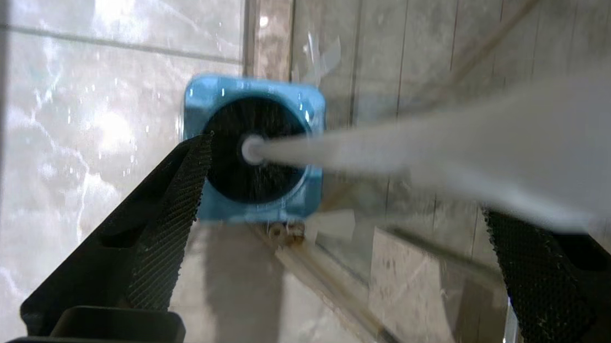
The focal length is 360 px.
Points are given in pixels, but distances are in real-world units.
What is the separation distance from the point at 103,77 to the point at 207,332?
31.0cm

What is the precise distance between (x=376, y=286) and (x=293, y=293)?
0.845 ft

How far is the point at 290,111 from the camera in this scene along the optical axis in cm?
25.2

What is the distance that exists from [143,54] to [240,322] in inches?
12.98

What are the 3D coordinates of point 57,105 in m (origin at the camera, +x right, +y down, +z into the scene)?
(-0.245, -0.065, 0.349)

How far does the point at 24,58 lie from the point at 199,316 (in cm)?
32.5

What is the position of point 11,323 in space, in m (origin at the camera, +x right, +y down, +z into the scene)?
(-0.293, 0.152, 0.354)

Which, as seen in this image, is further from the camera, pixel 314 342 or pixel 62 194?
pixel 314 342

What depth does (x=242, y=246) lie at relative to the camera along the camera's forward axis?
43.0 cm

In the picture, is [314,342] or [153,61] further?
[314,342]

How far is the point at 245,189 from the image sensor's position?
252mm

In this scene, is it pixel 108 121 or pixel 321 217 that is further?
pixel 108 121

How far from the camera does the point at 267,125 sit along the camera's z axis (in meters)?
0.253

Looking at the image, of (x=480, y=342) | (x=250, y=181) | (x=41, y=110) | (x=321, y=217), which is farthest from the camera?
(x=41, y=110)

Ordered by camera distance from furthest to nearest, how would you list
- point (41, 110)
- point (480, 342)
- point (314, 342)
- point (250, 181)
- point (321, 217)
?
point (314, 342) > point (41, 110) > point (321, 217) > point (250, 181) > point (480, 342)

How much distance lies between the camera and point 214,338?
1.415 ft

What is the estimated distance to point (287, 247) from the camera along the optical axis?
1.273 ft

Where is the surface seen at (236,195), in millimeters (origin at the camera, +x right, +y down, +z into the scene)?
(-49, 16, 250)

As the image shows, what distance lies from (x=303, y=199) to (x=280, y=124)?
5.7 cm

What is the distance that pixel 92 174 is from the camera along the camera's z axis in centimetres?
36.7

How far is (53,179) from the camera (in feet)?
1.166

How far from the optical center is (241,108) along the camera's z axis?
24.2cm

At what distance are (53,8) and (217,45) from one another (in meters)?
0.155
